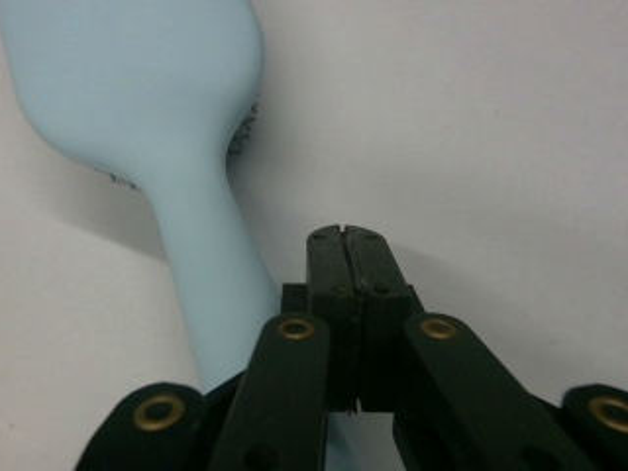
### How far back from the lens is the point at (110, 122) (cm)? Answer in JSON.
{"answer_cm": 10.9}

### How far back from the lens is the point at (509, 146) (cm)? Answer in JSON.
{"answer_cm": 14.3}

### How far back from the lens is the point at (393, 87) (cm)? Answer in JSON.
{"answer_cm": 15.3}

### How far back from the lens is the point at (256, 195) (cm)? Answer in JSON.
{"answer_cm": 13.8}

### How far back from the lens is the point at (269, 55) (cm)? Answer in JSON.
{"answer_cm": 16.0}

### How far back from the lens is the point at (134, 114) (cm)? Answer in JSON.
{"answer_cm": 10.9}

